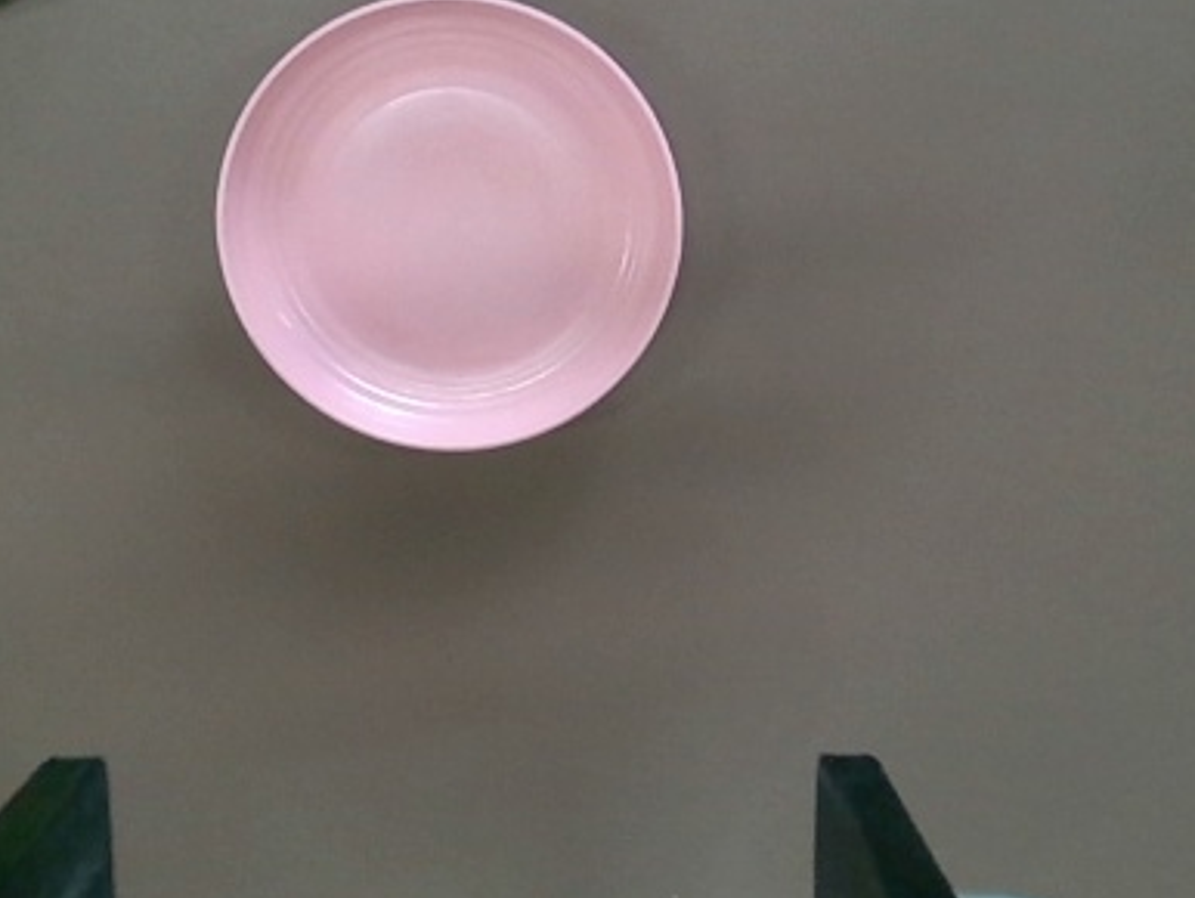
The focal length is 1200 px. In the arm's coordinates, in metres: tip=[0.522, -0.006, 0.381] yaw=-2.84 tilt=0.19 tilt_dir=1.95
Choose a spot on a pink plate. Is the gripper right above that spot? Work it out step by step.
Pink plate: at (447, 199)
Spot straight below the gripper: (504, 232)
Gap right in the picture ≈ -0.025 m
Gap up in the picture ≈ 0.015 m
Picture right, in the arm's axes = (cos(yaw), sin(yaw)) = (cos(-2.84), sin(-2.84)) = (-0.955, -0.297)
Picture up, in the arm's axes = (-sin(yaw), cos(yaw)) = (0.297, -0.955)
Move = gap right * picture right + gap up * picture up = -0.025 * (-0.955, -0.297) + 0.015 * (0.297, -0.955) = (0.028, -0.007) m
Target = tip + move = (0.522, -0.006) + (0.028, -0.007) = (0.550, -0.013) m
Length of the move = sqrt(0.028^2 + (-0.007)^2) = 0.029 m
Lined up (within 0.02 m)? 0.029 >= 0.02, so no
